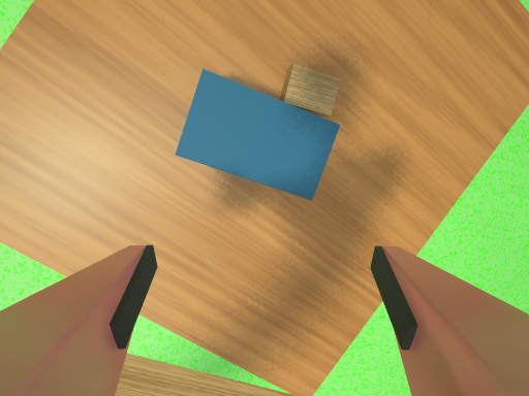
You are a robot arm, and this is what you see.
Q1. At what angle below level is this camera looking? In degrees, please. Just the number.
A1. 74

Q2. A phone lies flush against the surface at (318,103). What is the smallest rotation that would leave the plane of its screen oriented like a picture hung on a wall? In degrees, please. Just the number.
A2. 90

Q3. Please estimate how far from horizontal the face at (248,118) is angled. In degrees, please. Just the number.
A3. 0

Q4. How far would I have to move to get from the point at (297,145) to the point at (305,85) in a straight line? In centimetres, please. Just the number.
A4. 7

